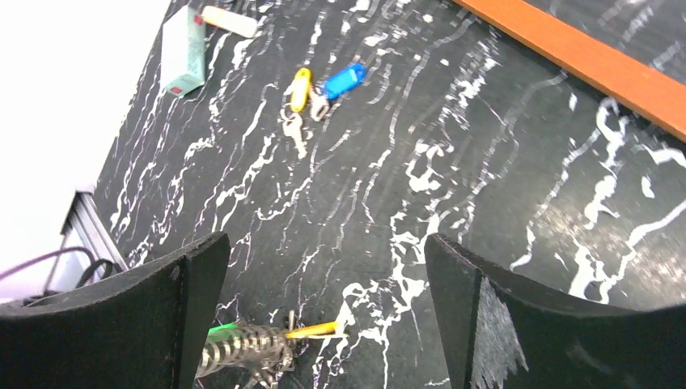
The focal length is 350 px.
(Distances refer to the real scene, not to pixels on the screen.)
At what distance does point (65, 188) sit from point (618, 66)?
2.656 feet

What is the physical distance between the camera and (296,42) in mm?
398

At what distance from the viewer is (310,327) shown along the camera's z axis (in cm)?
31.3

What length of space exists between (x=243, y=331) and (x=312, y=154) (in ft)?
0.578

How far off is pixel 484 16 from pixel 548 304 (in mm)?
250

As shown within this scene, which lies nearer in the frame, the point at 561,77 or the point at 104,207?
the point at 561,77

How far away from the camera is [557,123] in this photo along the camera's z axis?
0.236m

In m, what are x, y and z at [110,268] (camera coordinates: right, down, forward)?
(-0.372, 0.112, 0.554)

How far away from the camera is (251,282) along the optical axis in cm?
37.5

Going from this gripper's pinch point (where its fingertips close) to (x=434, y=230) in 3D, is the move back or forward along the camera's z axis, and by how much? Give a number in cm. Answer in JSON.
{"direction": "forward", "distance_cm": 12.3}

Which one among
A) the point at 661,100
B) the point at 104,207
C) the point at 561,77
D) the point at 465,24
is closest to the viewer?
the point at 661,100

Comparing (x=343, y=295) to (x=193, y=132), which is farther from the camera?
(x=193, y=132)

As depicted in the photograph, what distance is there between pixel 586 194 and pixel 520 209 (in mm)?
39

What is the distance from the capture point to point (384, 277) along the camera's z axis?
28.9 cm

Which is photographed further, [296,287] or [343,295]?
[296,287]

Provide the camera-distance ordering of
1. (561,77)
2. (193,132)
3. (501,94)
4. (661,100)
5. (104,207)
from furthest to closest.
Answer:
(104,207) > (193,132) > (501,94) > (561,77) > (661,100)

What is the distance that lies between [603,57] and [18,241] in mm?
875

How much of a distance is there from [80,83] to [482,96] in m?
0.644

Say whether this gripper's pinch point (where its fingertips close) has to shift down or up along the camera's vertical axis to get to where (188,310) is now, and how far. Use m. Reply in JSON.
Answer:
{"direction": "down", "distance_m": 0.017}

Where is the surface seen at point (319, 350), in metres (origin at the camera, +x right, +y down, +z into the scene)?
(-0.022, 0.136, 0.312)

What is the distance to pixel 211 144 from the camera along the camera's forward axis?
458mm

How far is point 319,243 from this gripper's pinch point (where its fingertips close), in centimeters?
18.5

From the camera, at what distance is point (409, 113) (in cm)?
30.1

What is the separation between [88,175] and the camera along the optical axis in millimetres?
657

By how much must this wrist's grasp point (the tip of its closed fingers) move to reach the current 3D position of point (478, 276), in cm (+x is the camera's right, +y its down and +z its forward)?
(4.3, 0.3, -5.7)

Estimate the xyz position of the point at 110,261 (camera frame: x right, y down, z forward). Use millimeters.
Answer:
(-372, 101, 554)

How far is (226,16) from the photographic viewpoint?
46.7 cm
